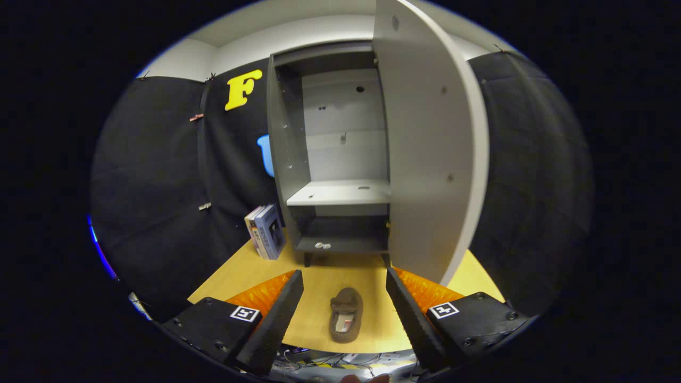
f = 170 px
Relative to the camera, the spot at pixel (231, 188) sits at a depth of 35.0 inches.
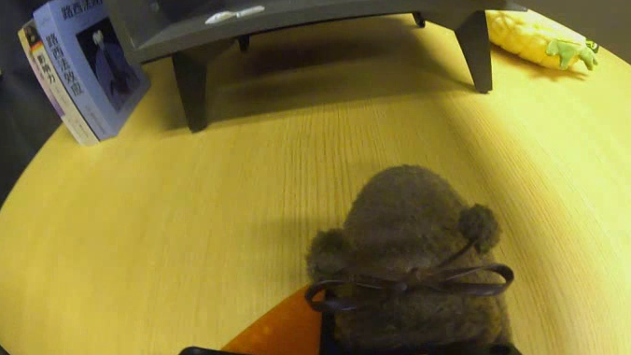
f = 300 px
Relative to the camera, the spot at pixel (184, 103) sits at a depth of 13.0 inches.
